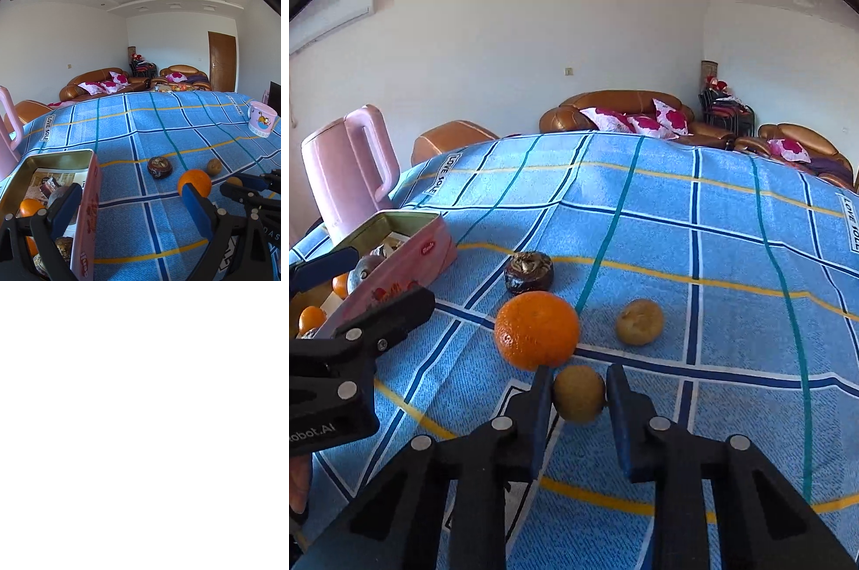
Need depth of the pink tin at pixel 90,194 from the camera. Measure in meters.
0.137
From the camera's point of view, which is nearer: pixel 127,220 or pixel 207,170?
pixel 127,220
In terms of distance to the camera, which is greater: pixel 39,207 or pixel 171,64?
pixel 171,64
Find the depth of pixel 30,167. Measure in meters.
0.187
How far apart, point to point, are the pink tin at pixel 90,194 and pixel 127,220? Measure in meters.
0.055
